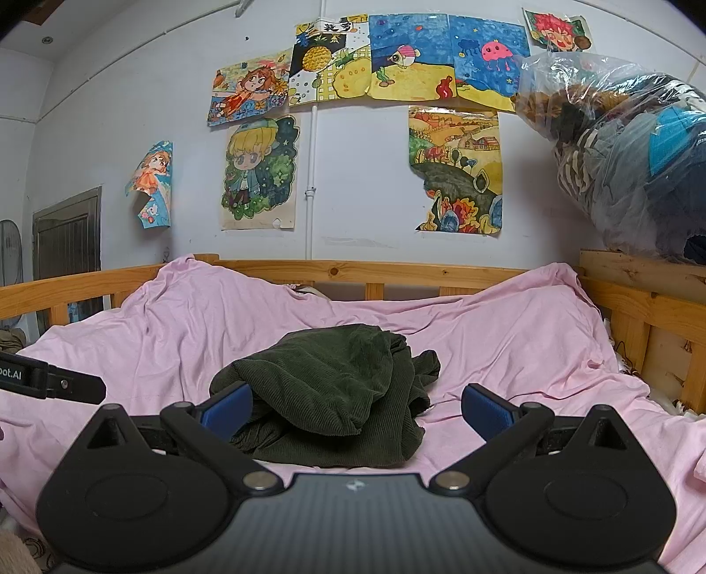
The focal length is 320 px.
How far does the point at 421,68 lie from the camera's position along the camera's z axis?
0.781m

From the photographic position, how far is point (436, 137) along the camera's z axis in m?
0.827

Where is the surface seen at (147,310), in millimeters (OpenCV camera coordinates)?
(-448, 5, 605)

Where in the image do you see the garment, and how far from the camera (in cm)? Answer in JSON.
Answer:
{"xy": [336, 389], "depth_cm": 40.0}

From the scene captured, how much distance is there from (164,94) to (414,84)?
997 millimetres

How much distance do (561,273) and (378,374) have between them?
0.559m

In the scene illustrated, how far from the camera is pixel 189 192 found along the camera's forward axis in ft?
3.280

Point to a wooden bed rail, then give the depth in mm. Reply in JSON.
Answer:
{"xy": [353, 270], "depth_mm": 873}

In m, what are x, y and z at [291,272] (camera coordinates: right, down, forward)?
(-0.182, -0.099, 0.907)

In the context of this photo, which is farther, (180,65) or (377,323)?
(180,65)

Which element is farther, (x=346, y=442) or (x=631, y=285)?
(x=631, y=285)

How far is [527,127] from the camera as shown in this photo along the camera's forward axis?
761 mm

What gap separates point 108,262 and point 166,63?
3.003 ft

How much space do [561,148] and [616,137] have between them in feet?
0.646

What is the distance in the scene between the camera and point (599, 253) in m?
0.654

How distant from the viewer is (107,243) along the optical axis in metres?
1.126

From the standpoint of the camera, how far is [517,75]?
72.3 cm

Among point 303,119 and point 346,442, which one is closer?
point 346,442

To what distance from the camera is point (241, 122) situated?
925mm
